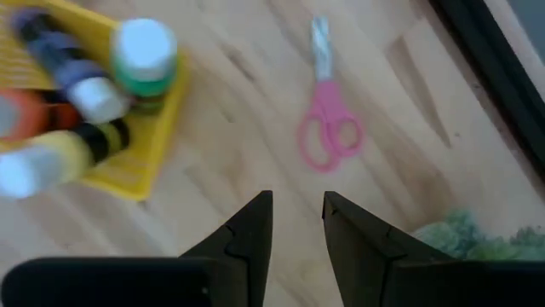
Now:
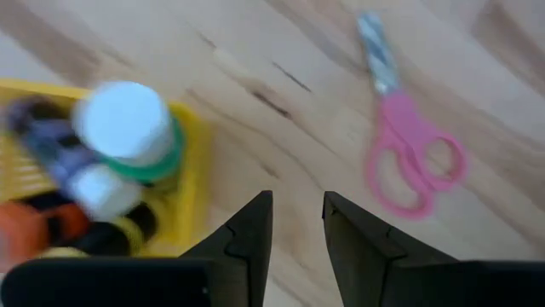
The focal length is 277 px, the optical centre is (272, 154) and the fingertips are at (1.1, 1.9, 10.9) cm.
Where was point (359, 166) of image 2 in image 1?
[294, 129]
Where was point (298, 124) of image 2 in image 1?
[257, 87]
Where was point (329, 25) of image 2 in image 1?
[294, 20]
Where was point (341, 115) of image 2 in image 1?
[290, 88]
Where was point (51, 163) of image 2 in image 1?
[55, 67]
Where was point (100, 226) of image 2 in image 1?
[88, 126]
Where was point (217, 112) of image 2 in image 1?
[198, 63]
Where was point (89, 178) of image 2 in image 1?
[89, 87]
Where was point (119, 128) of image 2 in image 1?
[146, 47]
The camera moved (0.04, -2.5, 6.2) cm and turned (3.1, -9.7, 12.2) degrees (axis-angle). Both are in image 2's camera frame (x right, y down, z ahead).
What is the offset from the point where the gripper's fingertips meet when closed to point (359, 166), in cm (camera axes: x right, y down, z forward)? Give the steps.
Match in image 1: (294, 129)
Lens distortion: small
Without the rotation = (294, 129) rotated by (-3.1, 9.7, -12.2) degrees = (337, 134)
Disparity in y = 134 - 166 = -32 px
Pixels from centre = 134 - 154 = -20 px
Depth = (focal length * move down - pixels from centre * move ahead) / disparity = (277 * (-2.5) - (-20) * 6.2) / (-32) = (-692.5 - (-124)) / (-32) = -568.5 / (-32) = 17.8 cm
Right of the camera = (x - centre x) * depth / focal length = (359 - 272) * 17.8 / 277 = 5.6 cm
Down from the camera = (y - centre y) * depth / focal length = (166 - 154) * 17.8 / 277 = 0.8 cm
From the fingertips = (right, down, depth) - fingertips = (5.6, 0.8, 17.8) - (1.1, 1.9, 10.9) = (4.5, -1.1, 6.9) cm
Is that point where the fingertips would close? no
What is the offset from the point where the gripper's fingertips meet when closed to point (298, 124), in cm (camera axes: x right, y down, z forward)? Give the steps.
Match in image 1: (257, 87)
Lens distortion: small
Without the rotation = (257, 87) rotated by (-3.1, 9.7, -12.2) degrees = (291, 102)
Disparity in y = 102 - 124 = -22 px
Pixels from centre = 102 - 154 = -52 px
Depth = (focal length * move down - pixels from centre * move ahead) / disparity = (277 * (-2.5) - (-52) * 6.2) / (-22) = (-692.5 - (-322.4)) / (-22) = -370.1 / (-22) = 16.8 cm
Right of the camera = (x - centre x) * depth / focal length = (298 - 272) * 16.8 / 277 = 1.6 cm
Down from the camera = (y - centre y) * depth / focal length = (124 - 154) * 16.8 / 277 = -1.8 cm
From the fingertips = (right, down, depth) - fingertips = (1.6, -1.8, 16.8) - (1.1, 1.9, 10.9) = (0.5, -3.7, 5.9) cm
Is that point where the fingertips would close? no
